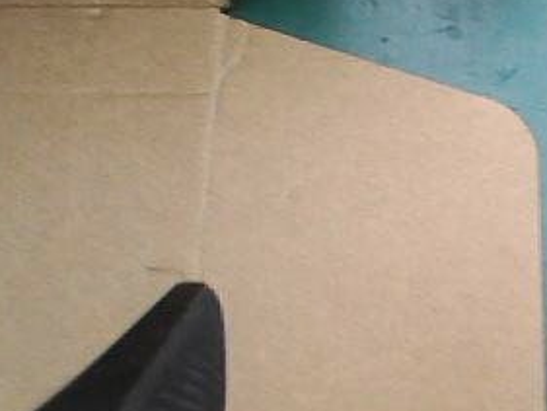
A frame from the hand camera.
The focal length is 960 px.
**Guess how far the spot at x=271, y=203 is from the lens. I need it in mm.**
Estimated at 290 mm.

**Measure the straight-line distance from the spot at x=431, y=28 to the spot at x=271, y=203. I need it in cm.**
My estimate is 7.2 cm.

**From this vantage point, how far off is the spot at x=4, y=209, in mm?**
305 mm.

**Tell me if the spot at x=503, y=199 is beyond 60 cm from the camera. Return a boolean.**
false

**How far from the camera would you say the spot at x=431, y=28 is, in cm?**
Maybe 28.9 cm.

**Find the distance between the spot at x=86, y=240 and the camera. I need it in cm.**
29.9 cm or so.

